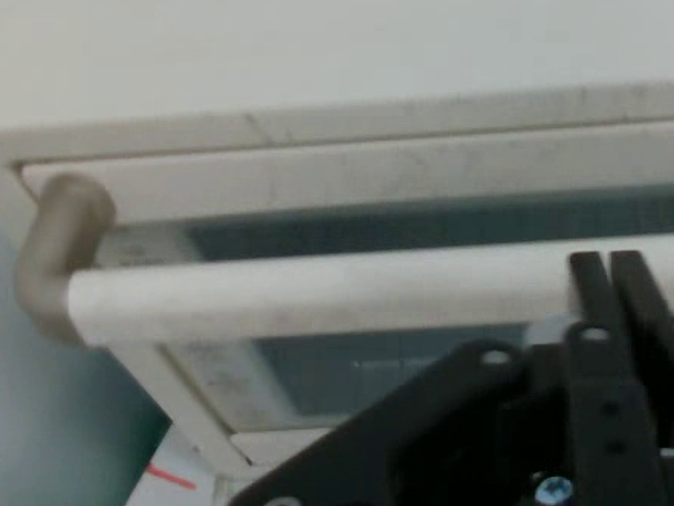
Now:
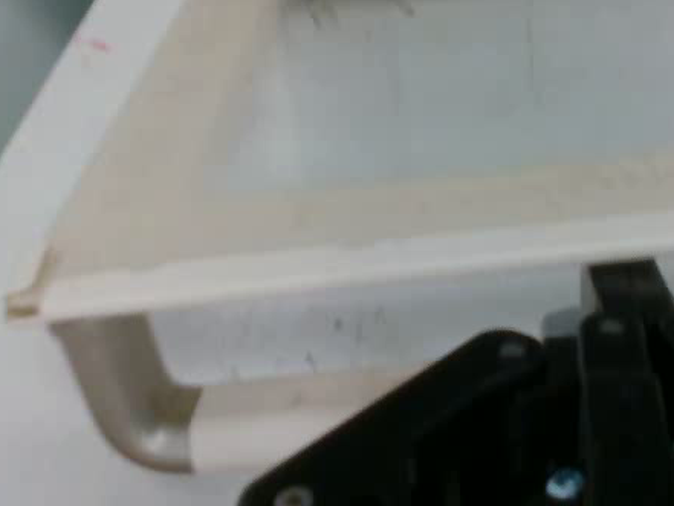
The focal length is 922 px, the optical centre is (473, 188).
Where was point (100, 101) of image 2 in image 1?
out of view
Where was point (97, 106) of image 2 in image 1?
out of view
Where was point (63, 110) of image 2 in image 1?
out of view
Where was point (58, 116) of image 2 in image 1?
out of view
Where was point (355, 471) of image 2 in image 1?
on the gripper
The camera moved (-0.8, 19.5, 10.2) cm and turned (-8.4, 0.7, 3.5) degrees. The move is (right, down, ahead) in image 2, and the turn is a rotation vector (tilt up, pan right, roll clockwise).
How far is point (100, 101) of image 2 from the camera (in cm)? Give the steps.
In image 1: out of view, so can't triangulate
Estimated depth ≈ 39.9 cm
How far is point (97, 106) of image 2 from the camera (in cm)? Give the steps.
In image 1: out of view, so can't triangulate
Estimated depth ≈ 39.9 cm
